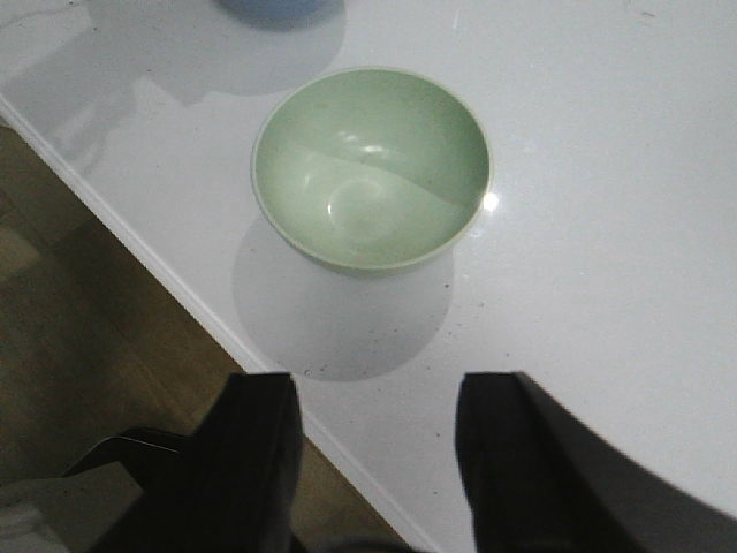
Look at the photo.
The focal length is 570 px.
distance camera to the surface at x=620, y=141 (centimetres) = 39.7
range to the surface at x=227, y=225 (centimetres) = 36.5
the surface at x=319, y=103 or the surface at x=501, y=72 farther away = surface at x=501, y=72
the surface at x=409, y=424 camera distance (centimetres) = 31.5
